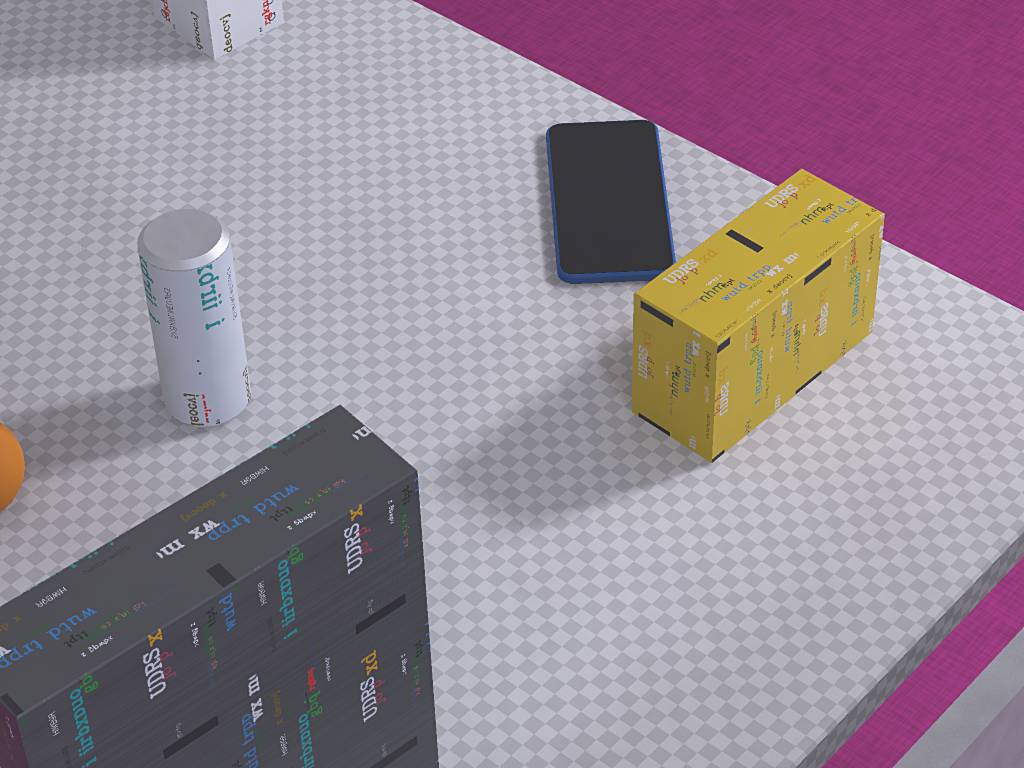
From where this photo was taken, how far away is the can at (195, 316) in m?
I'd estimate 1.43m.
So is the box at (755, 313) further from the camera than 1m, would you say?
yep
Could you estimate how far the phone at (609, 202) is from the camera in m?
1.63m or so.
